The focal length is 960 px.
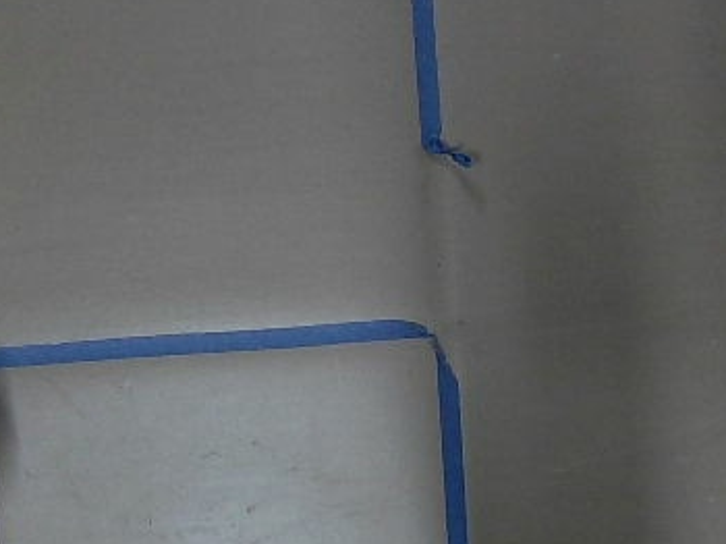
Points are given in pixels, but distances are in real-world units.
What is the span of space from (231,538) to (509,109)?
249mm

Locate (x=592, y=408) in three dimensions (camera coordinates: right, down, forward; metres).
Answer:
(0.112, 0.066, 0.459)

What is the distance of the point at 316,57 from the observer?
0.470 metres

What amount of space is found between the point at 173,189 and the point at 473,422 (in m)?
0.183

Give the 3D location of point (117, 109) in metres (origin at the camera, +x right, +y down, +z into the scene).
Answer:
(-0.117, -0.077, 0.477)

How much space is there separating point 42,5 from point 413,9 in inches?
6.93

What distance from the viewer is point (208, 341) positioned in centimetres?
47.2

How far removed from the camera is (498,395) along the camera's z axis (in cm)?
46.3

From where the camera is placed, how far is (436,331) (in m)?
0.465

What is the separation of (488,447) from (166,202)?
0.641ft

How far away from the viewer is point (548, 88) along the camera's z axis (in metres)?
0.463

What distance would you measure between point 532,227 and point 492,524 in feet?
0.480

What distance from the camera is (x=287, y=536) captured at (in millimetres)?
469

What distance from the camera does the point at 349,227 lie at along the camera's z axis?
46.8 cm

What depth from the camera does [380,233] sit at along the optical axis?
46.7 cm

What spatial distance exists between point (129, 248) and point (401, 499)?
18.0 cm

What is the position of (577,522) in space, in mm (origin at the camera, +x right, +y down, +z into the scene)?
(105, 123, 459)

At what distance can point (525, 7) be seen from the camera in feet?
1.523
